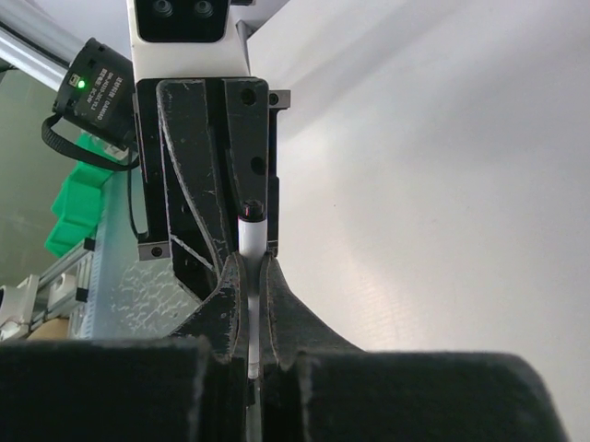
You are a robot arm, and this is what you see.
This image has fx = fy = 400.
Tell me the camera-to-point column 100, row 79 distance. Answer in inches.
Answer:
9.2
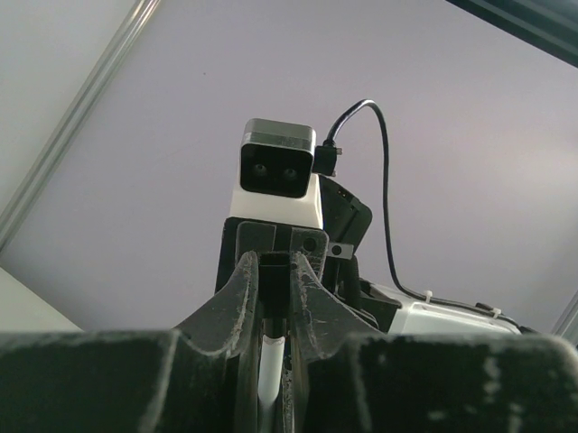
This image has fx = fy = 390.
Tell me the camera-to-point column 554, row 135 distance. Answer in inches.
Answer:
28.7
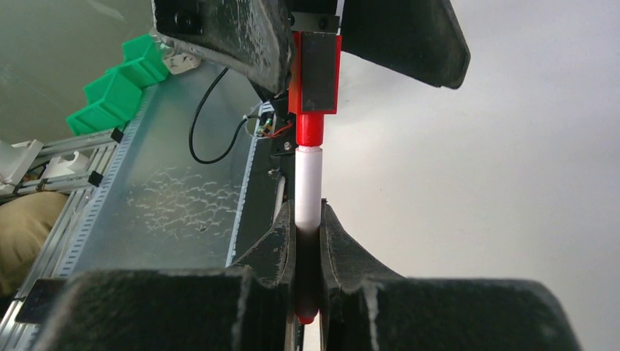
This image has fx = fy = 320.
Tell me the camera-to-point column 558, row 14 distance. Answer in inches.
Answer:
20.4
